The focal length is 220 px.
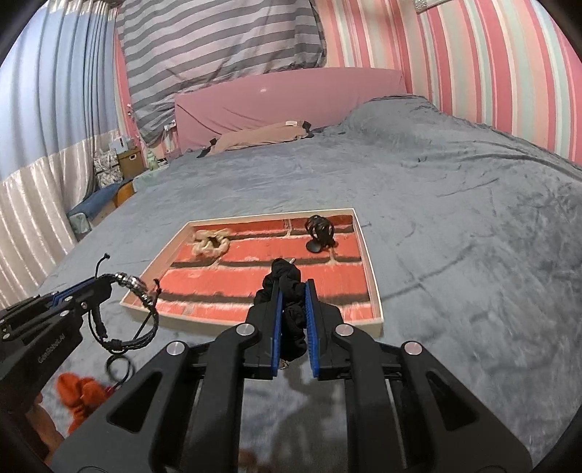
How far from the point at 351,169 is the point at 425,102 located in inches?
46.49

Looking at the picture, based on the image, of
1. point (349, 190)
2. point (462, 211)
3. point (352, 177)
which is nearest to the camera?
point (462, 211)

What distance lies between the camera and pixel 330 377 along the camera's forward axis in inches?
2.42

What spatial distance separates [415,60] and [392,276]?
1.932 m

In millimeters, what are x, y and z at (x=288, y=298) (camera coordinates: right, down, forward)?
(-1, 35, 113)

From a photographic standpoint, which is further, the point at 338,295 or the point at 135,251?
the point at 135,251

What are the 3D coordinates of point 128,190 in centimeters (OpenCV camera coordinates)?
(-140.2, -35.3, 154.7)

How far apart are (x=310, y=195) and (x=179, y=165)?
3.593 feet

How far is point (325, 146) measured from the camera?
1.057 m

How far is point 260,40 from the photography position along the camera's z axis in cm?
131.4

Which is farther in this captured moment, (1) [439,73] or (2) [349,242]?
(1) [439,73]

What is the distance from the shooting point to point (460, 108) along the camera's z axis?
3.185 feet

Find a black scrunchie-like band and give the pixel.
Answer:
(287, 287)

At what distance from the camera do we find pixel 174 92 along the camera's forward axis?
4.916ft

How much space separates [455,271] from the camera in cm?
25.1

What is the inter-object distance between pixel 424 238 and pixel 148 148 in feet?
7.612

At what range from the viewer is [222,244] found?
0.382 m

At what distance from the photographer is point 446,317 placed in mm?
197
